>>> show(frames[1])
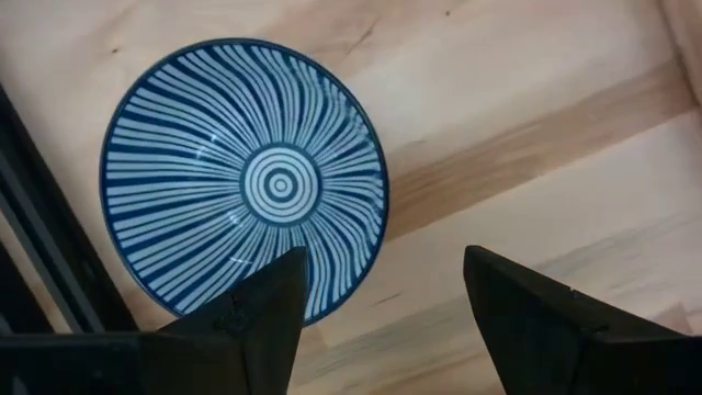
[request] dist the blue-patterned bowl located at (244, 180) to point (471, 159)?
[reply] 12.2 cm.
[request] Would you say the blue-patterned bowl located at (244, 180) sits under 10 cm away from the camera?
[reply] No.
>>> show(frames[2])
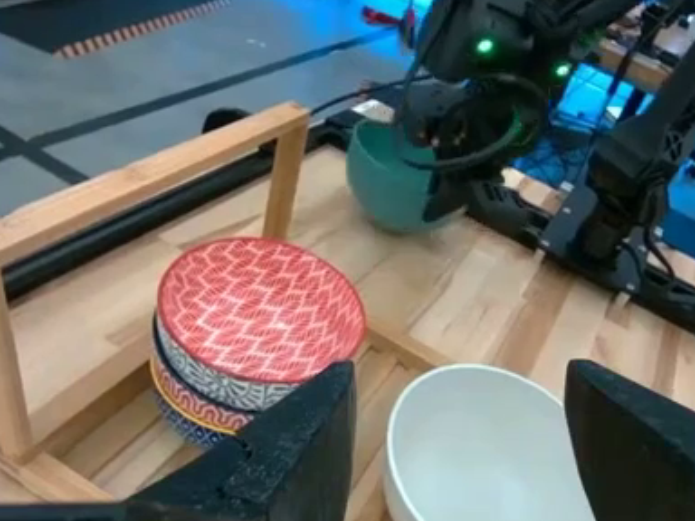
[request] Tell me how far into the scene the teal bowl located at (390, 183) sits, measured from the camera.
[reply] 60.4 cm.
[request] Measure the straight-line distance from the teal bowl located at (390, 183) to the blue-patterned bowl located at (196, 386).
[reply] 34.0 cm.
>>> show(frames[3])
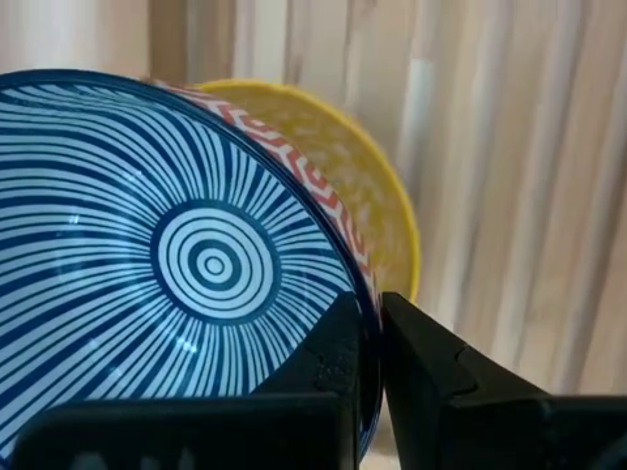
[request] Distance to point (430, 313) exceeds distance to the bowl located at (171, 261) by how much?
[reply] 6.0 cm.
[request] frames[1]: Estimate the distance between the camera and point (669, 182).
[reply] 18.2 cm.
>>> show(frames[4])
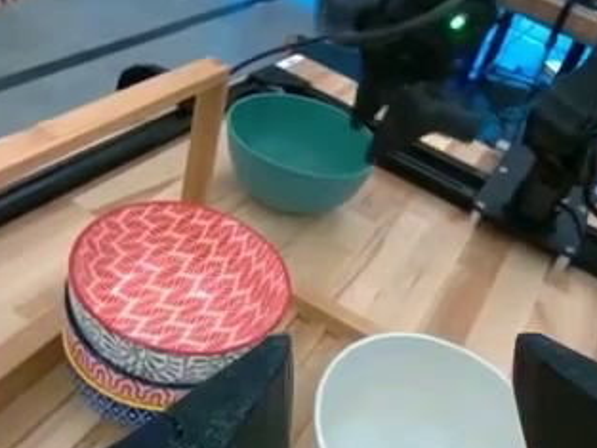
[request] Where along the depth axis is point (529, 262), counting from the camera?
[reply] 66.4 cm.
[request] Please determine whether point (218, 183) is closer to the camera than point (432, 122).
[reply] No.
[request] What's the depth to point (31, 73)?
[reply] 242.5 cm.
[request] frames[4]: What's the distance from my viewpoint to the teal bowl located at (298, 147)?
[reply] 66.6 cm.
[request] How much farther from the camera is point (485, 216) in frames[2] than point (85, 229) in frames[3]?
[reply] 59.3 cm.
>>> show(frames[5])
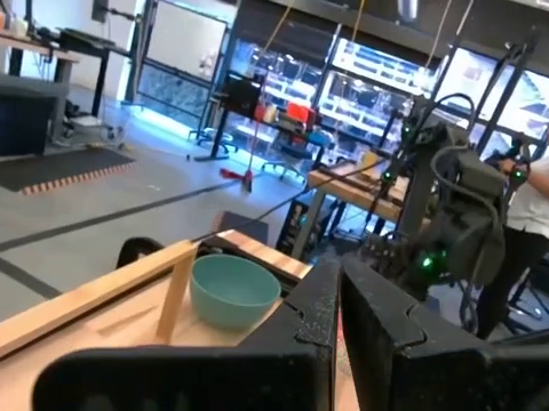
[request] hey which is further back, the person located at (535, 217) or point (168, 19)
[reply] Point (168, 19).
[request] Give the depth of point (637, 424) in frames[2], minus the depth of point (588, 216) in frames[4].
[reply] -63.2 cm.
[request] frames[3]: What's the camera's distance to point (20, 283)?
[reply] 13.0 cm.
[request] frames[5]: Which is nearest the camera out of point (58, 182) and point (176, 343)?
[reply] Point (176, 343).
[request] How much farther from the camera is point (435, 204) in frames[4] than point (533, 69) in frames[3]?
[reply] 54.4 cm.
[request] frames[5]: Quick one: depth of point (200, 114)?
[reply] 513.4 cm.
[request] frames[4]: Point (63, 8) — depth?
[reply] 296.3 cm.
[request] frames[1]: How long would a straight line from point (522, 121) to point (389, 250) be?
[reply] 10.1 cm.
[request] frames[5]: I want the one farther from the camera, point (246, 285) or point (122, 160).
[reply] Point (122, 160).
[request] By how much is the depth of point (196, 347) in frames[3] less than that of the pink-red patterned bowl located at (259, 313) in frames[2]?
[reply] 20.8 cm.
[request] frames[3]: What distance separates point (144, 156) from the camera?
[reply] 12.0 cm.
